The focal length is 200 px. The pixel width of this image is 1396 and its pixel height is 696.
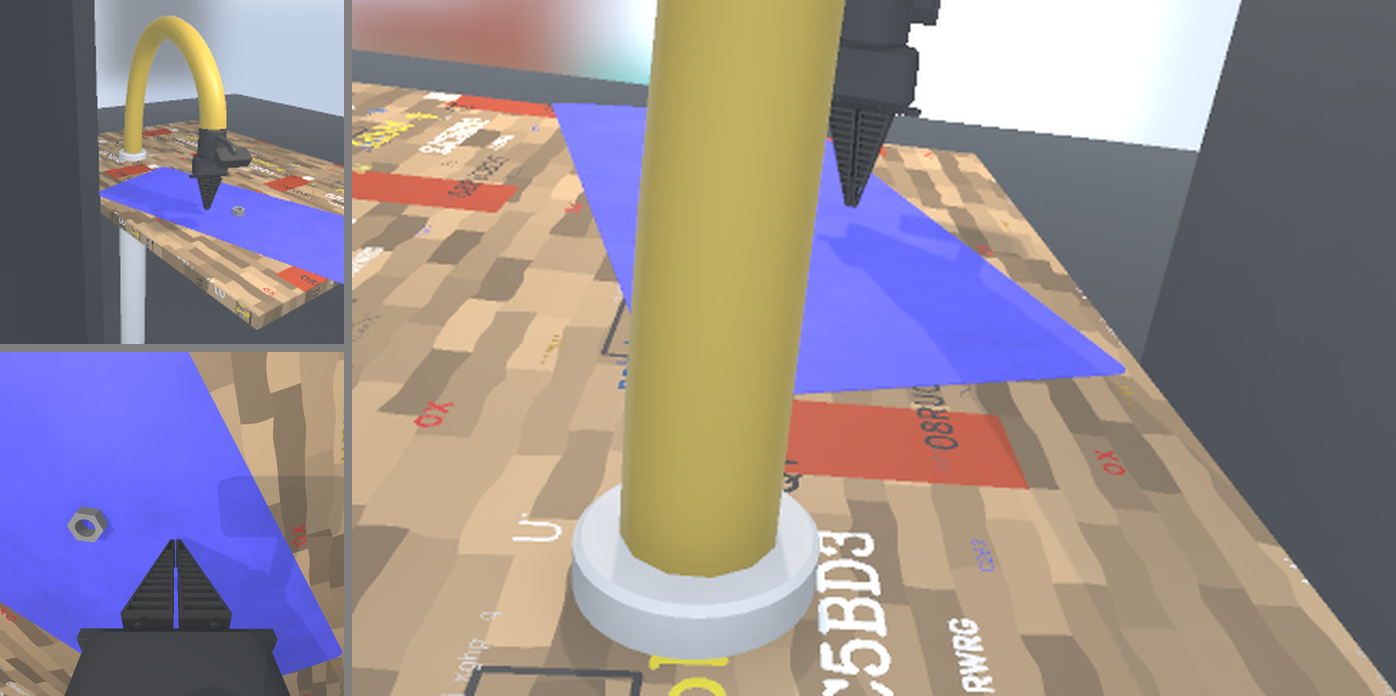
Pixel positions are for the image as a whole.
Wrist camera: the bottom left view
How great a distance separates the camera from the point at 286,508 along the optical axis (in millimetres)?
173

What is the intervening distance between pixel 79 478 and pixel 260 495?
0.149 meters

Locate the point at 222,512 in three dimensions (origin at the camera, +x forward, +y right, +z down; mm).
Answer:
(173, 44, -10)

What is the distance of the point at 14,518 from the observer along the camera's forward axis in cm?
17.5

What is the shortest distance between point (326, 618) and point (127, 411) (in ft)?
1.000

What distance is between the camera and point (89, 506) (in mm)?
170

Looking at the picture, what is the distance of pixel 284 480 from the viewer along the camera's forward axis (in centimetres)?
16.2

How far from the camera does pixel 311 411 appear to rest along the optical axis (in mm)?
140

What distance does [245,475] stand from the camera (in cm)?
15.9

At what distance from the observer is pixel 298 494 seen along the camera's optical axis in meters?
0.167

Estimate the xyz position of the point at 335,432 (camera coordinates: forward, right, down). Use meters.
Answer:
(0.146, 0.120, -0.067)

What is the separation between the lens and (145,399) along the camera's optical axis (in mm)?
135

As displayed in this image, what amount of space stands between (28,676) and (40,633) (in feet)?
0.361

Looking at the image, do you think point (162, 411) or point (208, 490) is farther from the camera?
point (208, 490)

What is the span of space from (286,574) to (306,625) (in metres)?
0.094

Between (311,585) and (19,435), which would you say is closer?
(19,435)

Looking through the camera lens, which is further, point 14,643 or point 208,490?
point 14,643
